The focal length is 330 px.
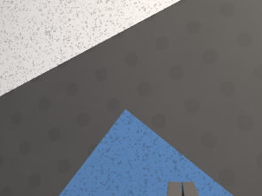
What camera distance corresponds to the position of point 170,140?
0.305m

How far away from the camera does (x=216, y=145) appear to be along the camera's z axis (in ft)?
0.957

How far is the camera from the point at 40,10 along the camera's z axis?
1266 mm

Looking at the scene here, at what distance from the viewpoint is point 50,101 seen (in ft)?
1.156
